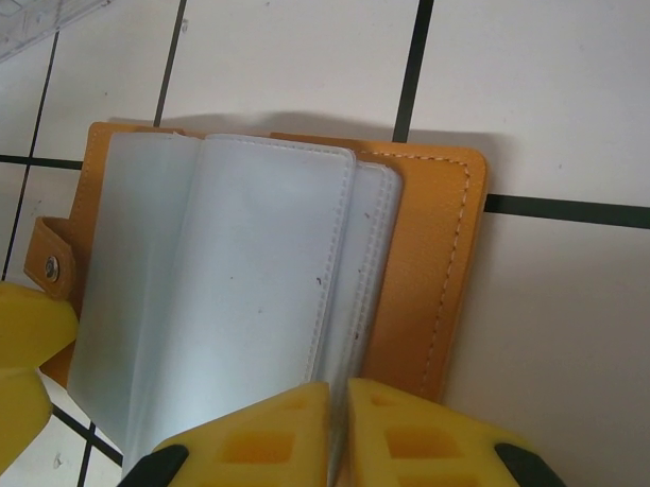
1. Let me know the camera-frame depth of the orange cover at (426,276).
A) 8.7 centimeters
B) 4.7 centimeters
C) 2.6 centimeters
A
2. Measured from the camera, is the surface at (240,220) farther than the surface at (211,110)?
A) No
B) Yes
A
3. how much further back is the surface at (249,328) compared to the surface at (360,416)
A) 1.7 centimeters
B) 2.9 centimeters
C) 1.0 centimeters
B
